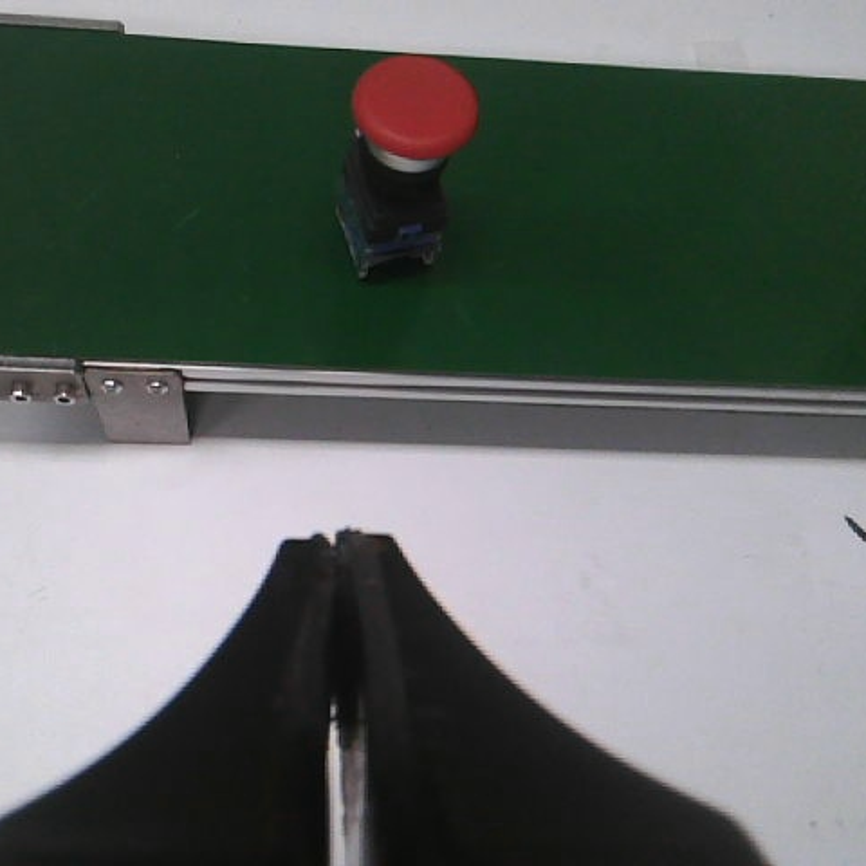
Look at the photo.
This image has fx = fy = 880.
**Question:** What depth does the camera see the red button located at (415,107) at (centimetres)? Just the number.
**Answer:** 27.1

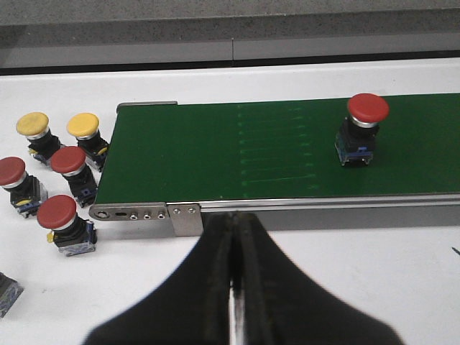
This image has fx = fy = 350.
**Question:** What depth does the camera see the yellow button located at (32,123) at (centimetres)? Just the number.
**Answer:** 43.5

